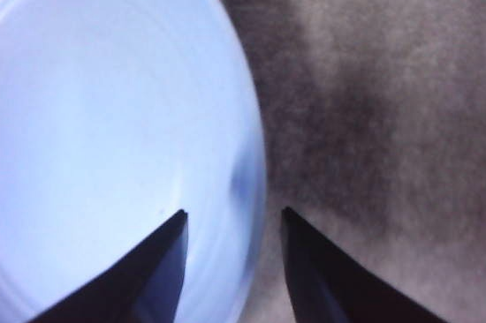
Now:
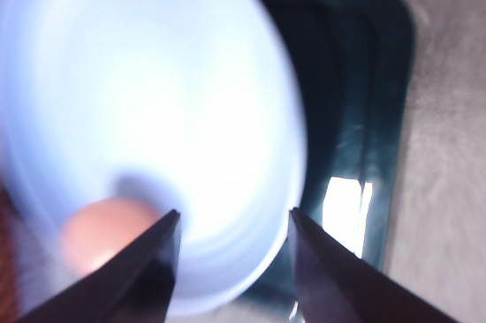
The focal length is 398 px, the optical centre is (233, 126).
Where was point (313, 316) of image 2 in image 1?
on the gripper
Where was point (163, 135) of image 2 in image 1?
out of view
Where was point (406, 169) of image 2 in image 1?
out of view
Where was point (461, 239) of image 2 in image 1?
out of view
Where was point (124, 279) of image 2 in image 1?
on the gripper
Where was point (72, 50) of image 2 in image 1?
out of view
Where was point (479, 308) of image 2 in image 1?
out of view
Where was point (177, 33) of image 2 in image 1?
out of view
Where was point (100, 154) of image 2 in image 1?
out of view
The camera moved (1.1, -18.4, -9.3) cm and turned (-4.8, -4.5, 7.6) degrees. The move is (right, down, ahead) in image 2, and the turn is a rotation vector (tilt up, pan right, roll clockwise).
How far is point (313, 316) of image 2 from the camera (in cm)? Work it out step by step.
Match in image 1: it moves with the camera, so can't triangulate
Depth: about 9.9 cm
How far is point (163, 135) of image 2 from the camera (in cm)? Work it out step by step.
Match in image 1: out of view, so can't triangulate
Depth: about 21.0 cm
